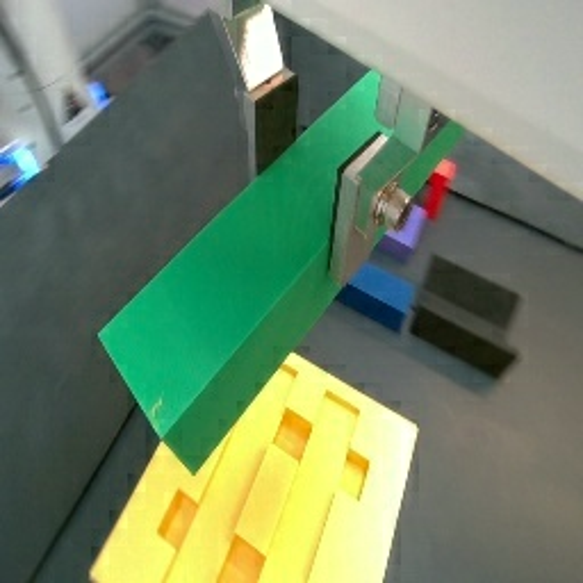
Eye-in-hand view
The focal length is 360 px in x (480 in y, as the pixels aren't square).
Where along the depth axis is the spot at pixel <388, 497>, counting from the camera? Answer in a sentence.
Relative to the camera, the spot at pixel <388, 497> sits at a depth of 33.7 centimetres.

What distance is the board @ <272, 490> from the camera at? Answer in a sentence.
In camera coordinates, the board @ <272, 490> has a depth of 33.9 centimetres.

Need the closer of the spot at pixel <374, 96> and the spot at pixel <58, 308> to the camera. Answer in a sentence.
Of the spot at pixel <374, 96> and the spot at pixel <58, 308>, the camera is closer to the spot at pixel <374, 96>.

20 centimetres — is the spot at pixel <470, 263> closer than that to the camera?
No

Depth to the spot at pixel <181, 508>, please. Answer in a sentence.
The estimated depth of the spot at pixel <181, 508> from the camera is 35.0 centimetres.

From the camera, how far is the spot at pixel <201, 386>? Answer in a sentence.
Relative to the camera, the spot at pixel <201, 386> sits at a depth of 11.5 centimetres.

need distance the spot at pixel <58, 308> to the board @ <272, 490>
Answer in a sentence.
The vector from the spot at pixel <58, 308> to the board @ <272, 490> has a length of 26.5 centimetres.

